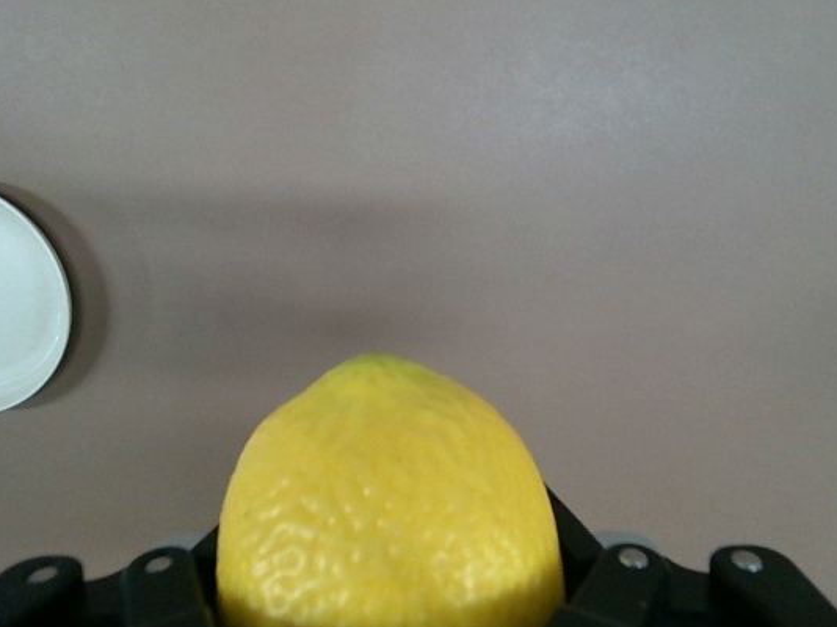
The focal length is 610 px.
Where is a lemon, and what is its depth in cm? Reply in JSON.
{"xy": [387, 513], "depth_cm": 10.9}
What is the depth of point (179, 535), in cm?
54.3
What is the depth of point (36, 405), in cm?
52.2
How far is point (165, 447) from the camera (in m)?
0.528
